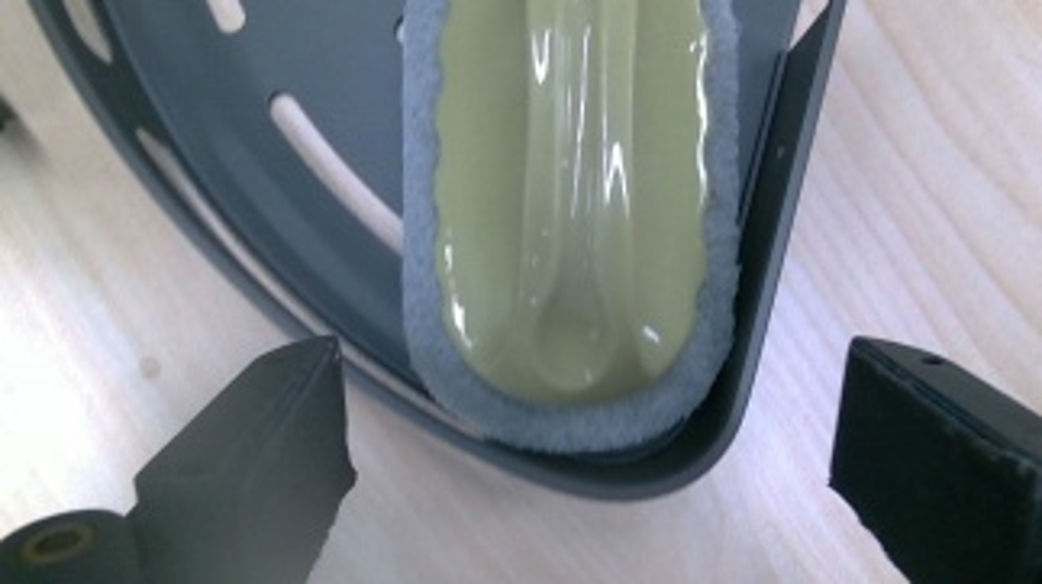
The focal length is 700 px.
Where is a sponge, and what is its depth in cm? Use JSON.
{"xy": [601, 411], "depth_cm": 16.5}
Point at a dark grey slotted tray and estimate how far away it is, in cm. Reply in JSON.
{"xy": [185, 88], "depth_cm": 18.9}
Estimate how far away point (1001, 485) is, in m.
0.068
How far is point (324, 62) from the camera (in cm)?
19.0
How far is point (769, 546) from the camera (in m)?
0.191
